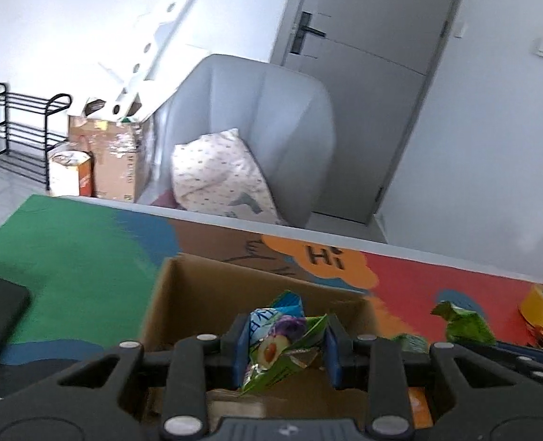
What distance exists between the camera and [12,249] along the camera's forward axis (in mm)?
330

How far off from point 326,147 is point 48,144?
4.904 feet

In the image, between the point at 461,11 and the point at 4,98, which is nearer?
the point at 461,11

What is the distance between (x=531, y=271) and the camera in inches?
35.19

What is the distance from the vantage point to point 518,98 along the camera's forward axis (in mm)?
1048

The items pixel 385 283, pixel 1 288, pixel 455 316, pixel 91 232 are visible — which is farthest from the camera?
pixel 385 283

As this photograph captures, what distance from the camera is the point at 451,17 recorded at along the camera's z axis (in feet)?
5.07

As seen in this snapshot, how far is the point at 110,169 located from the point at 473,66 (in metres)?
1.82

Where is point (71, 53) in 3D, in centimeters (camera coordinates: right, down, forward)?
(-111.5, -93.9, 157.9)

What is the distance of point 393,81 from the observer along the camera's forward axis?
5.791 feet

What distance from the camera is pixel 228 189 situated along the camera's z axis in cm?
93.6

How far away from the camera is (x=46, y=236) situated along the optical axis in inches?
14.55

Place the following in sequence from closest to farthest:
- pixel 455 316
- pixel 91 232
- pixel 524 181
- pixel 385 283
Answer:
1. pixel 455 316
2. pixel 91 232
3. pixel 385 283
4. pixel 524 181

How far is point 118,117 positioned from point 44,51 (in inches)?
28.26

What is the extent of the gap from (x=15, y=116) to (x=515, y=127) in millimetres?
2608

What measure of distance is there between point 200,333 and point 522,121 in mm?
1318

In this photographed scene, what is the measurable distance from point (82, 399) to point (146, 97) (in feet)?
6.02

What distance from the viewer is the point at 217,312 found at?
0.877 feet

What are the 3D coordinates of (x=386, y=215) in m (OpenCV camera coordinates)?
(0.682, -0.035, 2.033)

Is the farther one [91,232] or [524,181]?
[524,181]

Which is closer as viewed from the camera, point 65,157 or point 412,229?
point 65,157

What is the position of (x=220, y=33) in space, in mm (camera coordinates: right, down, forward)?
(-266, -959, 1619)

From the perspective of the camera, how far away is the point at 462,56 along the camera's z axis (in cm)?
145.9
